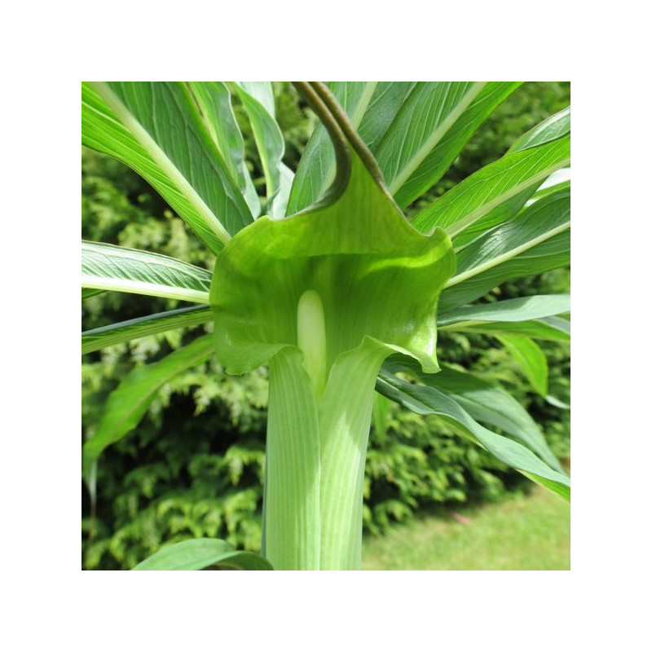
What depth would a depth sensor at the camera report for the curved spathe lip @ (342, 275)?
8.6 inches
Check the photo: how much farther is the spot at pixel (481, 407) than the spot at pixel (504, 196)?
2.0 inches
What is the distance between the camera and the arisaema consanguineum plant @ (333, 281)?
8.6 inches
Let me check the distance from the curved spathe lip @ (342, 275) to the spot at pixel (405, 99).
2.0 inches
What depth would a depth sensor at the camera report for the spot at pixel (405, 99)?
9.0 inches
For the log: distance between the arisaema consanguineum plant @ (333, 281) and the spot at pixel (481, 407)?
3.7 inches
